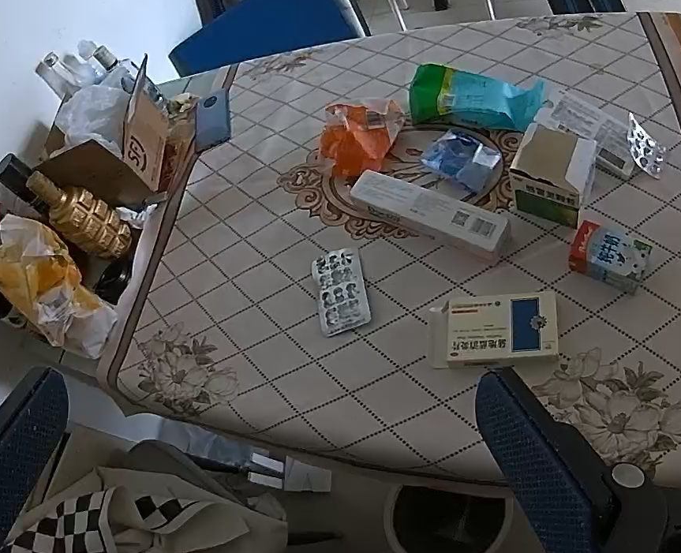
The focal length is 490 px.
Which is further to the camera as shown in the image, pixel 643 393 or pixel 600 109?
pixel 600 109

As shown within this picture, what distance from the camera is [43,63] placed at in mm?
412

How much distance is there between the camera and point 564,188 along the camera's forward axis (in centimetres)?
24.8

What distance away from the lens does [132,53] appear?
559 mm

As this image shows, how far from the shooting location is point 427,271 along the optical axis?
0.29 meters

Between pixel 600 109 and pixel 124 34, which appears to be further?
pixel 124 34

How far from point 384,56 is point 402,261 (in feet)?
0.70

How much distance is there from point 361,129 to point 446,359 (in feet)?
0.55

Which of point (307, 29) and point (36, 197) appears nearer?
point (36, 197)

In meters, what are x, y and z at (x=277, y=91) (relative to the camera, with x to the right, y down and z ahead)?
(-0.056, -0.172, 0.425)

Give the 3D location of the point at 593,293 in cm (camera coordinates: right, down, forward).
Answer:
(14.6, 1.3, 25.1)

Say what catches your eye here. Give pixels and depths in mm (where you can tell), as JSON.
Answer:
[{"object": "patterned table", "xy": [244, 351], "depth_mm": 300}, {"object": "long white box", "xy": [429, 217], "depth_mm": 287}, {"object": "checkered bag", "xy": [117, 552]}, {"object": "cardboard box", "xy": [110, 162], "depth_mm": 332}, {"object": "orange bag", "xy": [358, 140], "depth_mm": 323}, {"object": "white bin", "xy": [445, 524]}]

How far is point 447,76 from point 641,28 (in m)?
0.22

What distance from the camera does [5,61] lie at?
372 mm

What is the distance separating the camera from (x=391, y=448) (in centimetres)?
24.7

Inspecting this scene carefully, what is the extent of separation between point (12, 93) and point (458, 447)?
505mm

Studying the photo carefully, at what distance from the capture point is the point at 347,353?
0.912ft

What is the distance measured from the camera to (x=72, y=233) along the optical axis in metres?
0.33
